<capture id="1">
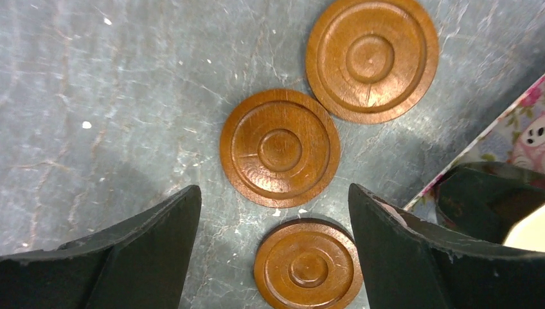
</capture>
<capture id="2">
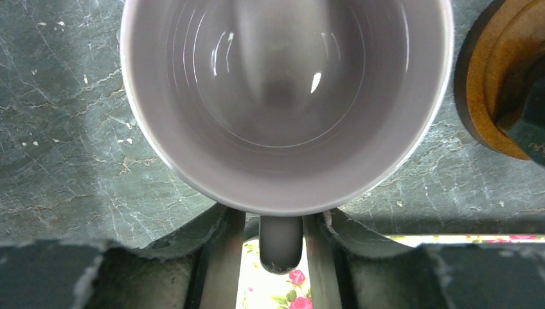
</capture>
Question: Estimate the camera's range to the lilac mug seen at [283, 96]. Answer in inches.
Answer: 5.4

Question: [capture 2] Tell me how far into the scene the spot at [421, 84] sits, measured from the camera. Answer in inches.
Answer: 3.5

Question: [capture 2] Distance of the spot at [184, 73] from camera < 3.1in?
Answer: No.

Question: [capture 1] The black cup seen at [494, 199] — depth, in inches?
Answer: 7.0

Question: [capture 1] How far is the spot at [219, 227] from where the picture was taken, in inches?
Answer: 11.1

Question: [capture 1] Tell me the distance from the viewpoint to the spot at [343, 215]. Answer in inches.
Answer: 10.7

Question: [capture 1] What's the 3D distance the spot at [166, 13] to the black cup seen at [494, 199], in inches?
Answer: 11.4

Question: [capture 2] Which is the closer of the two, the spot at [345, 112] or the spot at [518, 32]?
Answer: spot at [345, 112]

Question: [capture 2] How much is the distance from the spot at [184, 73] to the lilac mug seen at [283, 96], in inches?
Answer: 2.0

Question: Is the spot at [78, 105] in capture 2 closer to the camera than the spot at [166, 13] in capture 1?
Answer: Yes.

